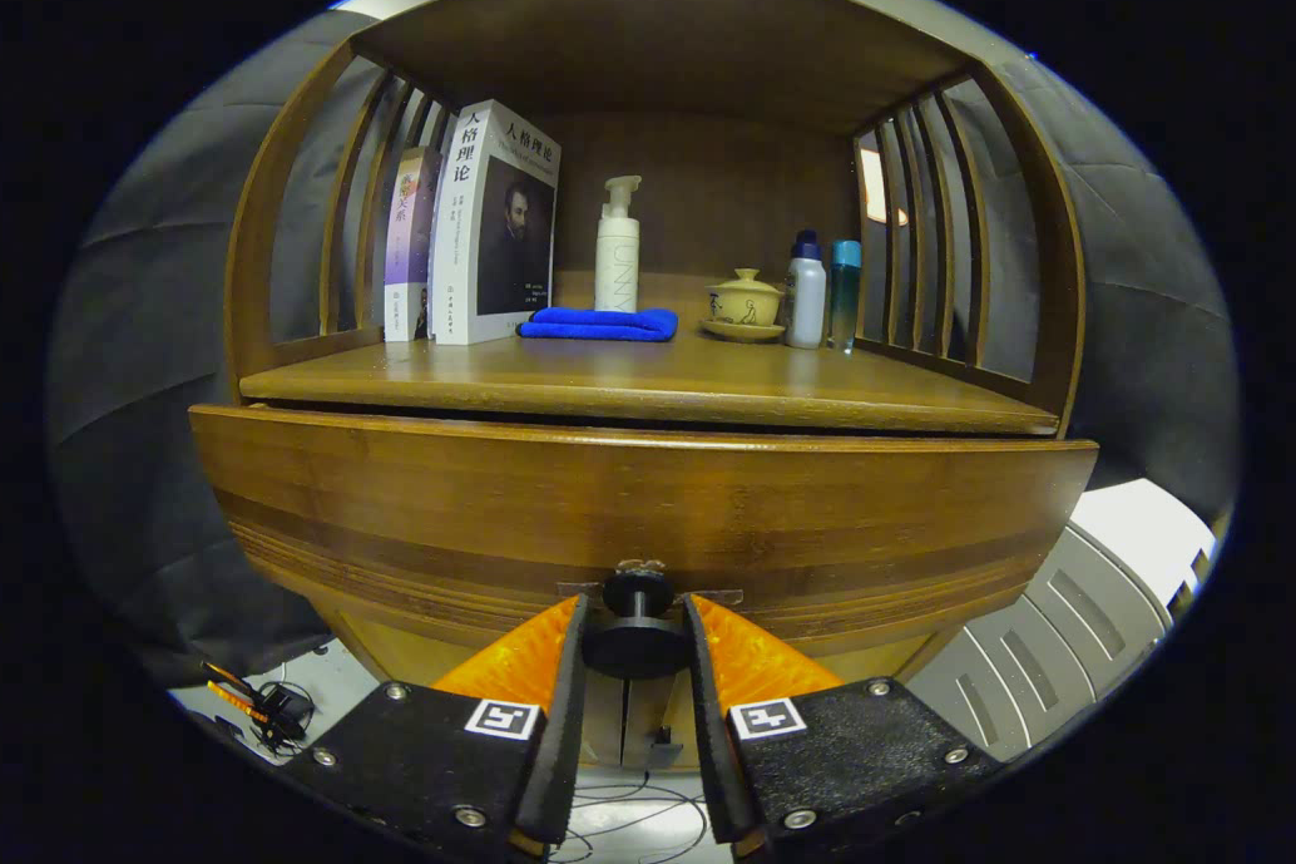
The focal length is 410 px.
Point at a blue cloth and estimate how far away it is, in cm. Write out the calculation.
Position in the image: (554, 322)
Edges: (522, 323), (676, 325)
Apparent size = √((676 - 522)² + (325 - 323)²) = 154 px
Actual size ≈ 13.8 cm
Depth = focal length × actual size / apparent size = 410 × 13.8 / 154 = 36.7 cm
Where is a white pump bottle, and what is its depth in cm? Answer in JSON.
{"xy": [616, 228], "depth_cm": 36.4}
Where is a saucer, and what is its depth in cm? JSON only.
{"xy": [743, 332], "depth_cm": 37.1}
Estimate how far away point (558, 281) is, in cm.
47.7
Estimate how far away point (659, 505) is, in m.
0.13
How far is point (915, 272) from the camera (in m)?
0.31
